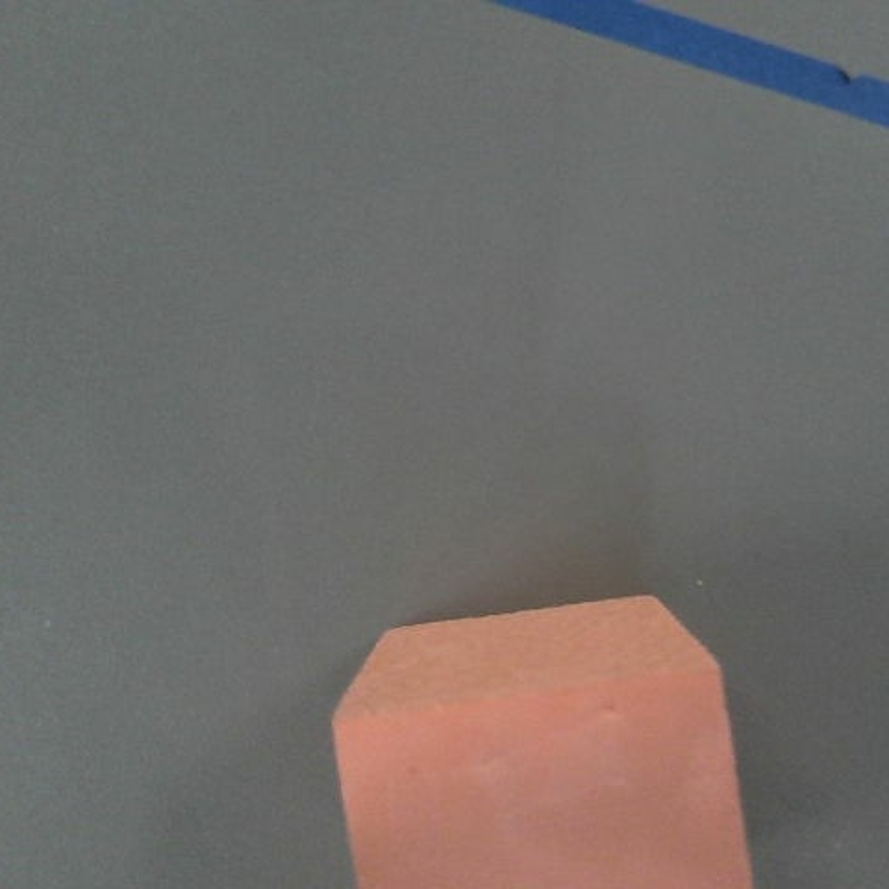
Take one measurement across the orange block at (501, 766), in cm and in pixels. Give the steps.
Real size ~ 5.8 cm
Endpoints: (343, 787), (728, 737)
Size in the image = sqrt((728 - 343)**2 + (787 - 737)**2) = 388 px
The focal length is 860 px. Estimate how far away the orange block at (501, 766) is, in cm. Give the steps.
Depth = focal length * real size / size in the image = 860 * 5.8 / 388 = 12.9 cm
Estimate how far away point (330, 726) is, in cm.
19.1
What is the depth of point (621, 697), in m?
0.128
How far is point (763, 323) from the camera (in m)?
0.197
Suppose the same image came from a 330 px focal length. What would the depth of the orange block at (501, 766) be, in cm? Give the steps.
Depth = focal length * real size / size in the image = 330 * 5.8 / 388 = 4.9 cm
